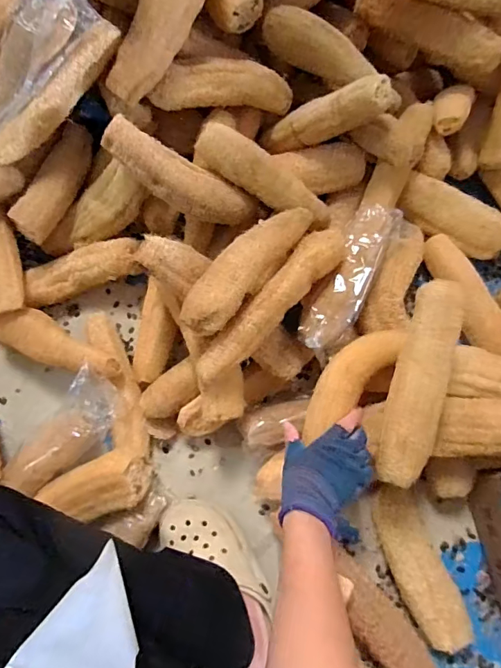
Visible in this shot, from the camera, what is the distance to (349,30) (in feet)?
2.425

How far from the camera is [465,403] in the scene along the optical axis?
1.938 feet

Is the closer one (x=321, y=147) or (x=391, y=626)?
(x=391, y=626)

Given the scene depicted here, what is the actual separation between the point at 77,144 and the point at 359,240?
1.611ft

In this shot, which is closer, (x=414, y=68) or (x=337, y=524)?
(x=337, y=524)

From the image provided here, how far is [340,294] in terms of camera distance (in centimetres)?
64.3

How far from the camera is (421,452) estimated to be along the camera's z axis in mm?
554

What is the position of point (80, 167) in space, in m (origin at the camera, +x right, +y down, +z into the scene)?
(-0.285, -0.279, 0.717)

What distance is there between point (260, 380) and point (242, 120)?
446 millimetres

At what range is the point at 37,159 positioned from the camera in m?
0.696

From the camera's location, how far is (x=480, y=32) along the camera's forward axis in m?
0.654

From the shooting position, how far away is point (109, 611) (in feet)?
1.192

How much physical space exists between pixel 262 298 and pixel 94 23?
44.0cm

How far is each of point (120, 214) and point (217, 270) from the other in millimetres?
252

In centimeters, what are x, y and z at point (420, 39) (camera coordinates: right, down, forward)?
(27.9, -48.4, 69.8)

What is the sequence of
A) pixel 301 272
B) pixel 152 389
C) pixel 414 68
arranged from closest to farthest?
pixel 301 272
pixel 152 389
pixel 414 68

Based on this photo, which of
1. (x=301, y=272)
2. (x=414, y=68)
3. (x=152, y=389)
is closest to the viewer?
(x=301, y=272)

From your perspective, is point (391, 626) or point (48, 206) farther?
point (48, 206)

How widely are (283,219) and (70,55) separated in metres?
0.375

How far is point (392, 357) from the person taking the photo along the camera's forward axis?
0.592 metres

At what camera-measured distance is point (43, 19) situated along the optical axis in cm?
55.7

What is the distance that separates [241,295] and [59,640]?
0.374 metres

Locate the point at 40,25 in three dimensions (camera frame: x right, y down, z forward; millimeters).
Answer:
(-281, -413, 560)
